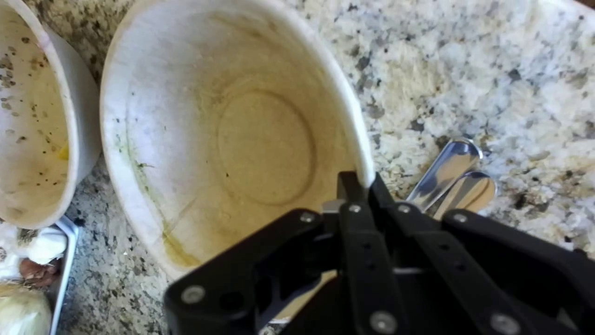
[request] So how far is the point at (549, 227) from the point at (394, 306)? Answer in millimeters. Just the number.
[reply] 174
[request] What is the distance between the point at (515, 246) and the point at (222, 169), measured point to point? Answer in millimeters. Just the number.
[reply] 197
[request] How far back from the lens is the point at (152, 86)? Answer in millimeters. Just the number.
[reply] 221
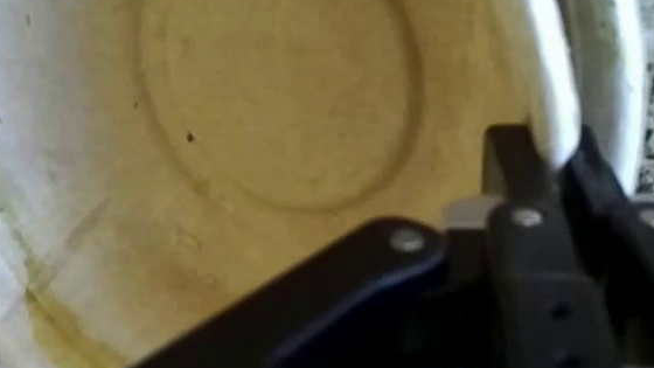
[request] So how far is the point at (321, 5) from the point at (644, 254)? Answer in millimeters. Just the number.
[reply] 132
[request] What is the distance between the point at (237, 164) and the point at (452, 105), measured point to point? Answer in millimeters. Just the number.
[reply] 70
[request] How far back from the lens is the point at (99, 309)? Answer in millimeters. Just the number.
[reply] 243
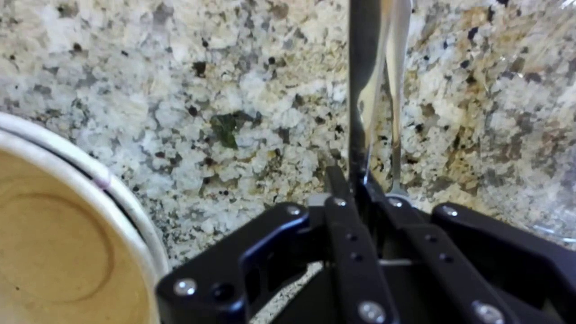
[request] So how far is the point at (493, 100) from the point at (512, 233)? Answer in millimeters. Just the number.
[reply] 164
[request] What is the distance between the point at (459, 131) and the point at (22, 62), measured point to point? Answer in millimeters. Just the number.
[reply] 295
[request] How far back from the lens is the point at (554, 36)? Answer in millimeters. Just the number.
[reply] 222
